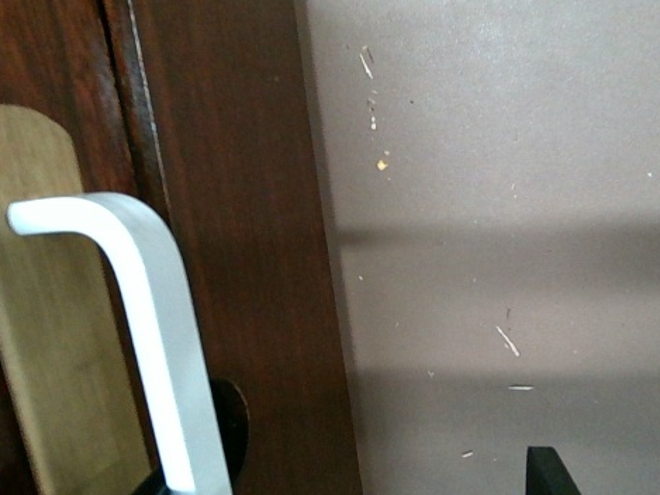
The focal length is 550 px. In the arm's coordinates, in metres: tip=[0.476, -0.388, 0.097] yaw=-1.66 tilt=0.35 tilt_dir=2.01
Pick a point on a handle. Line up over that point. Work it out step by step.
Handle: pixel (130, 232)
Going straight down, the gripper lands at: (444, 327)
Gap right in the image ≈ -0.035 m
Gap up in the image ≈ 0.078 m
Image right, in the arm's axes = (cos(yaw), sin(yaw)) = (cos(-1.66), sin(-1.66)) = (-0.089, -0.996)
Image up, in the arm's axes = (-sin(yaw), cos(yaw)) = (0.996, -0.089)
Move = gap right × image right + gap up × image up = -0.035 × (-0.089, -0.996) + 0.078 × (0.996, -0.089) = (0.081, 0.028) m
Goal = tip + move = (0.476, -0.388) + (0.081, 0.028) = (0.557, -0.360) m
Length of the move = √(0.081² + 0.028²) = 0.086 m
Already lined up (within 0.02 m)? 0.086 ≥ 0.02, so no
